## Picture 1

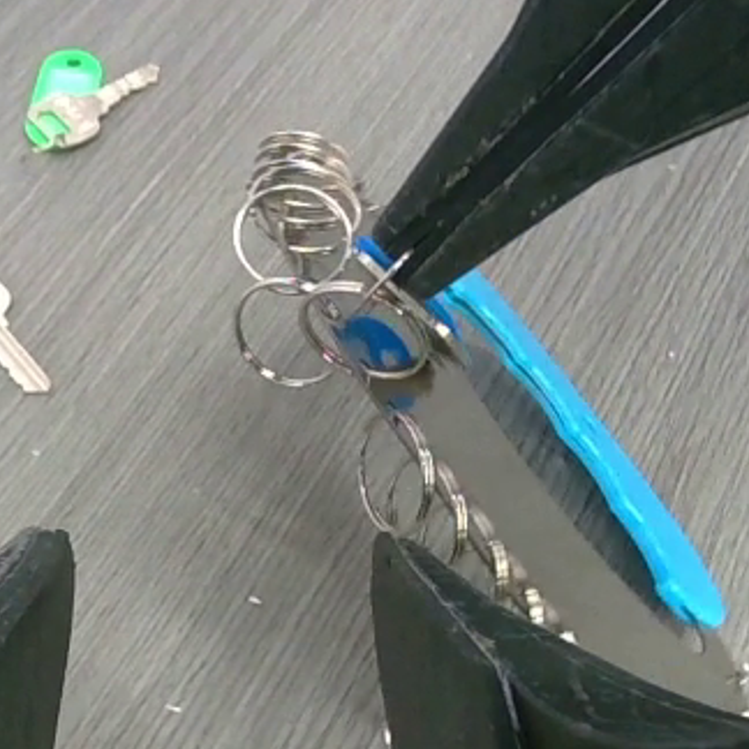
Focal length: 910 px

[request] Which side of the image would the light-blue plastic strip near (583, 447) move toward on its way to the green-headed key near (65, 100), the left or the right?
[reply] left
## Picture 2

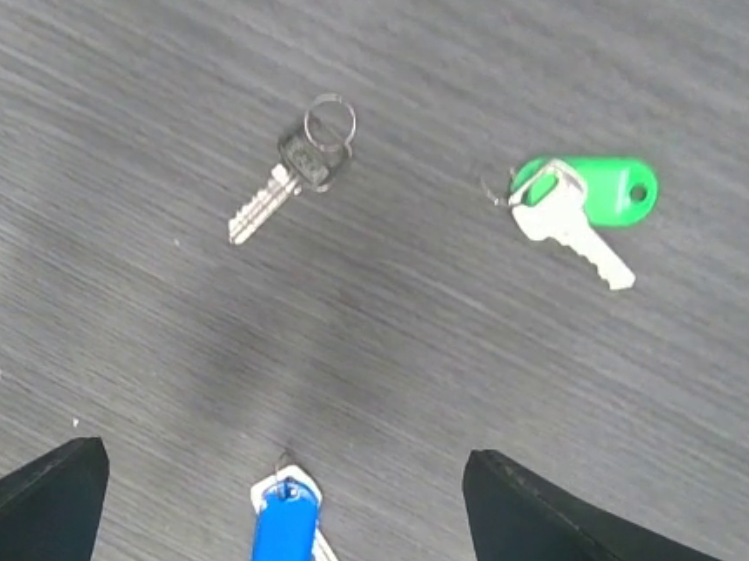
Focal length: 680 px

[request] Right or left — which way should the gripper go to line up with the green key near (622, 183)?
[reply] right
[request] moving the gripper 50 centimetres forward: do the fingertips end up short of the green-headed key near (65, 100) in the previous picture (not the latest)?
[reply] no
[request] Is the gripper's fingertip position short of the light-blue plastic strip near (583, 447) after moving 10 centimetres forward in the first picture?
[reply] no
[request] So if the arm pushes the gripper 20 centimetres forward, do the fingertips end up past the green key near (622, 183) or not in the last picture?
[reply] yes
